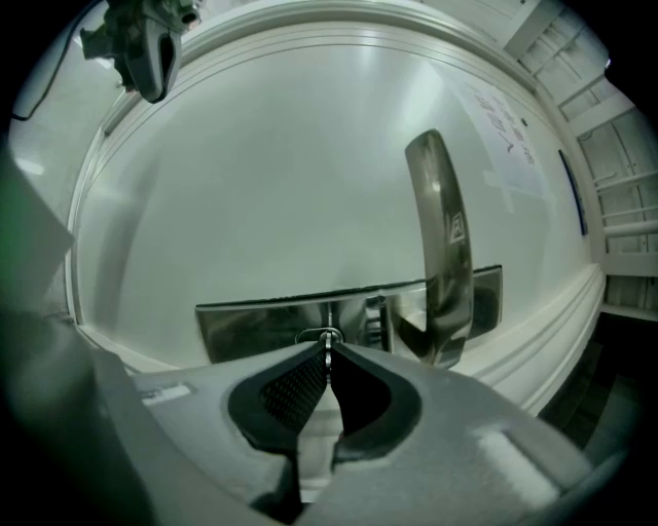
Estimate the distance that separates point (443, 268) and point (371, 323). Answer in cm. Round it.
About 7 cm.
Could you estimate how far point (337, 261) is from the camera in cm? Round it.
About 13 cm.
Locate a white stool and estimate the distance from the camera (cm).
No white stool visible.
